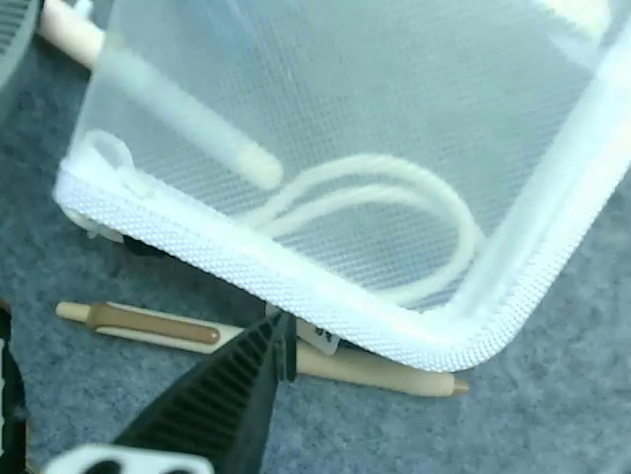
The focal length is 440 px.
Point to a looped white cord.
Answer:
(433,203)

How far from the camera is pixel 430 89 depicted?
13.9 centimetres

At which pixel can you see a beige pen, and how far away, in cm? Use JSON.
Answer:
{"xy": [380, 372], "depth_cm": 15.2}

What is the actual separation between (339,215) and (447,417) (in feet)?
0.272

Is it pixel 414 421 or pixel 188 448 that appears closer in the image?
pixel 188 448

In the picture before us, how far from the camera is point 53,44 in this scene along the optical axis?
0.139m

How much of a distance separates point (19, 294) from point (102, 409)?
0.051 metres

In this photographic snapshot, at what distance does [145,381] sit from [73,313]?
3.5 cm

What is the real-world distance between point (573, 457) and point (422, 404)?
5.9cm

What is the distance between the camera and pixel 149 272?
0.155 metres

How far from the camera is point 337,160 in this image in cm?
14.4

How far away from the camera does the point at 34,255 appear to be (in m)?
0.156

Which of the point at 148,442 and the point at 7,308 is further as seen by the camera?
the point at 7,308

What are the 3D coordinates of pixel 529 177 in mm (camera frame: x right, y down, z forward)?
(65, -19, 143)

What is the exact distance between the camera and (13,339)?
16.2 cm

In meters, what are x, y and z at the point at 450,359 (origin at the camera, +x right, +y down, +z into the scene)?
(0.037, 0.036, 0.132)

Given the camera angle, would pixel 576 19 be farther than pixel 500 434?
No

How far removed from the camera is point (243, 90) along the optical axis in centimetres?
14.1

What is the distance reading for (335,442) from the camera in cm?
16.5
